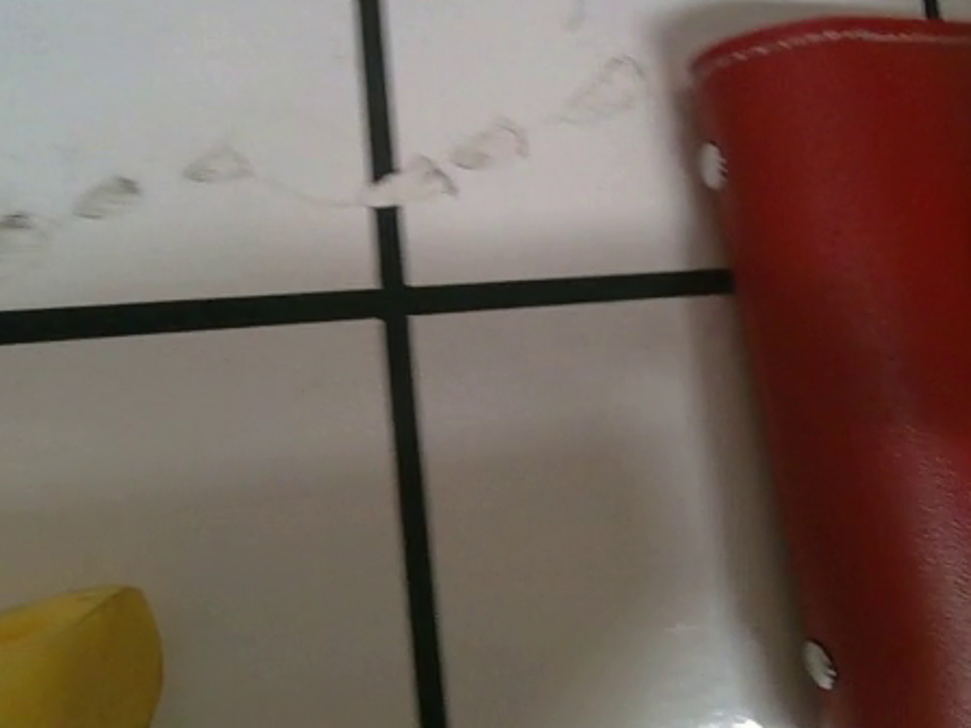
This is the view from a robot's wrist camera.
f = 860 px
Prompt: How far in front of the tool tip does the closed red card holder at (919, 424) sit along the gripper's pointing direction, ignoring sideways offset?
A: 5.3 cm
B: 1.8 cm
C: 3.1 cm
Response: C

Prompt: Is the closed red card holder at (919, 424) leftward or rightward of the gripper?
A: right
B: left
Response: A

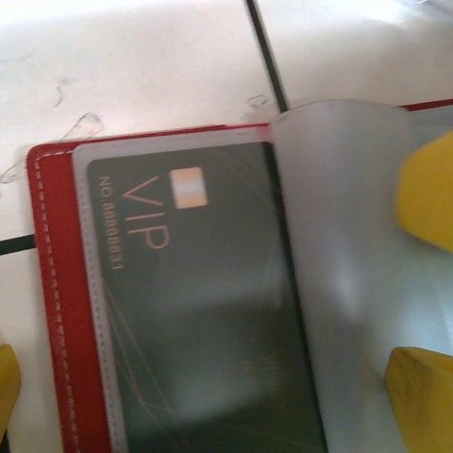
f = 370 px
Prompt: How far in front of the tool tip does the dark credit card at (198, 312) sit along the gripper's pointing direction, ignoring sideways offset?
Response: 0.8 cm

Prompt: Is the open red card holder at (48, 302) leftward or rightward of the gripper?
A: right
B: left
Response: B

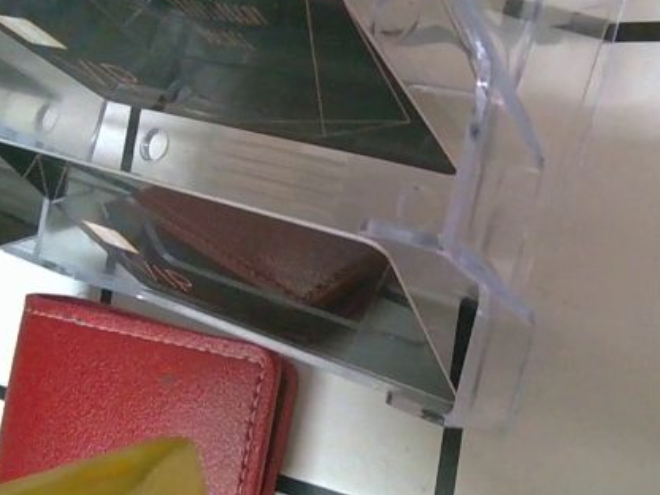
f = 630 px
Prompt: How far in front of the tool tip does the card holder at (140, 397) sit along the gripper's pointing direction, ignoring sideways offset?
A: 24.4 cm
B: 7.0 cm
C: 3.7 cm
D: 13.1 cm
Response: C

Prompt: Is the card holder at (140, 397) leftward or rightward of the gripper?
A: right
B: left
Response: B

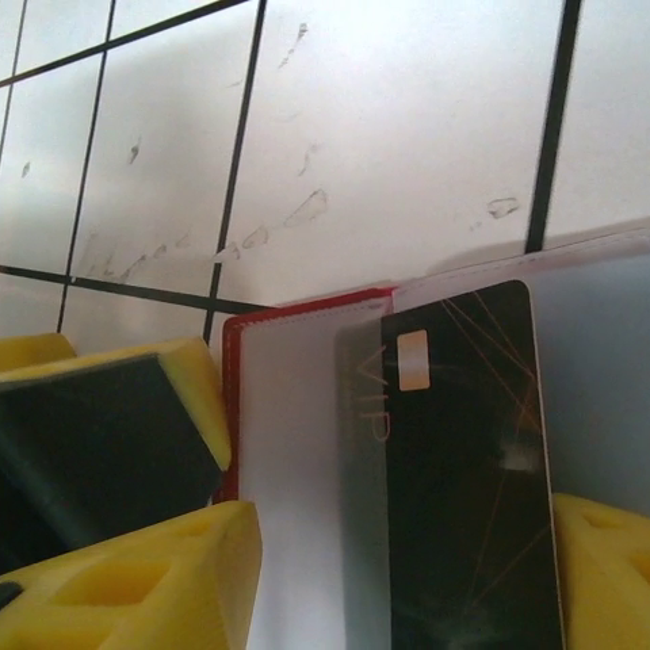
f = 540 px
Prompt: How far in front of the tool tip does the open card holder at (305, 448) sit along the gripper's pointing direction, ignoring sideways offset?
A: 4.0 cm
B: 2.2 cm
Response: A

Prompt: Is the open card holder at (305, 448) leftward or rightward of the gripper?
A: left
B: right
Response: A

